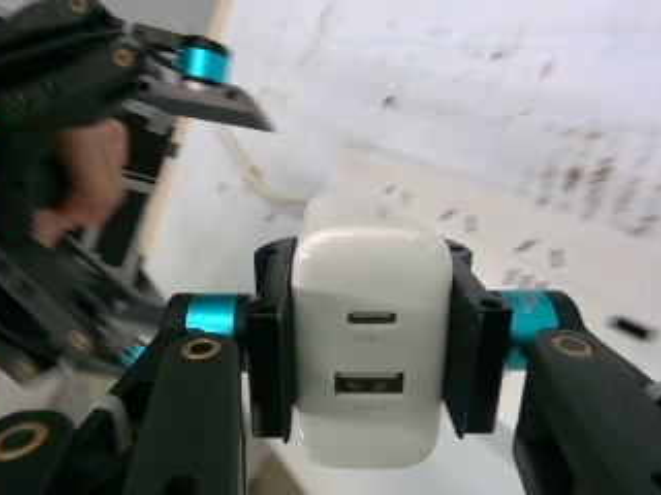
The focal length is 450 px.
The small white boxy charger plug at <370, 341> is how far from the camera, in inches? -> 3.4
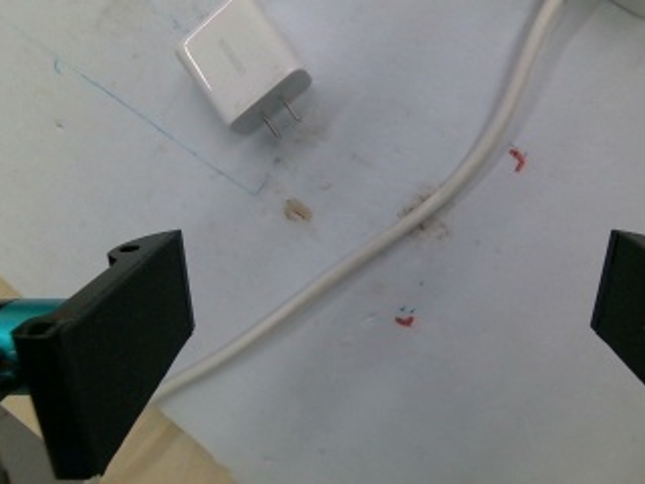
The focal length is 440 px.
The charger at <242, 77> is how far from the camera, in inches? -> 8.2
